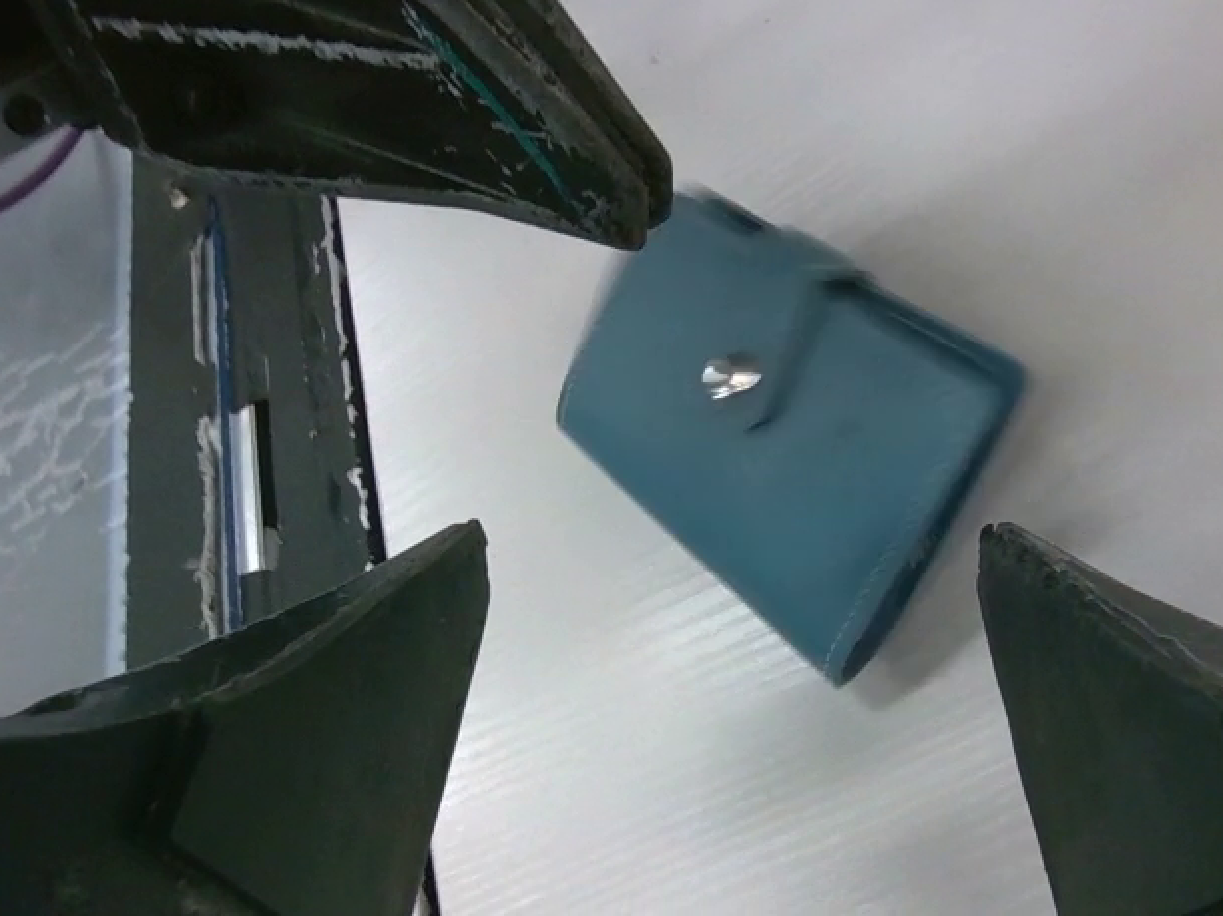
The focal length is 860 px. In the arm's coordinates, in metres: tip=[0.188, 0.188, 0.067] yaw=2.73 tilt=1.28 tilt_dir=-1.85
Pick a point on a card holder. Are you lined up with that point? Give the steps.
Card holder: pixel (787, 409)
Where the gripper would land, going straight down: (802, 579)
Offset right in the picture ≈ 0.001 m
Offset up in the picture ≈ 0.034 m
Picture right, in the arm's axes = (cos(yaw), sin(yaw)) = (cos(2.73), sin(2.73)) = (-0.916, 0.400)
Picture up, in the arm's axes = (-sin(yaw), cos(yaw)) = (-0.400, -0.916)
Move = offset right × picture right + offset up × picture up = 0.001 × (-0.916, 0.400) + 0.034 × (-0.400, -0.916) = (-0.015, -0.031) m
Goal = tip + move = (0.188, 0.188) + (-0.015, -0.031) = (0.173, 0.157) m
Length of the move = √((-0.015)² + (-0.031)²) = 0.034 m
Lined up (within 0.02 m)? 0.034 ≥ 0.02, so no
